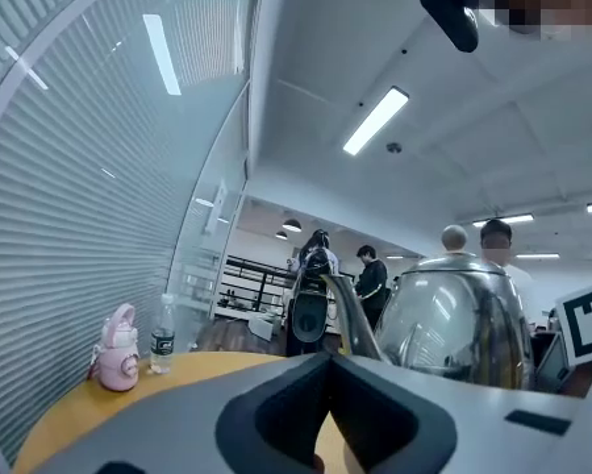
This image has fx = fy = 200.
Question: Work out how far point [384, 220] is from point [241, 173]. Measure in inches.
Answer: 117.0 inches.

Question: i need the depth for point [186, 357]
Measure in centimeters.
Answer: 58.4 centimeters.

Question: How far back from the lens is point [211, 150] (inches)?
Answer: 49.2 inches.

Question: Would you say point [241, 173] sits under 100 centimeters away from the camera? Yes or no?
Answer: No.

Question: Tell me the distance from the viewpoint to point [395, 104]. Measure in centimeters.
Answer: 160.3 centimeters.

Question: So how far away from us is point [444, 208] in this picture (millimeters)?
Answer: 4361 millimeters.

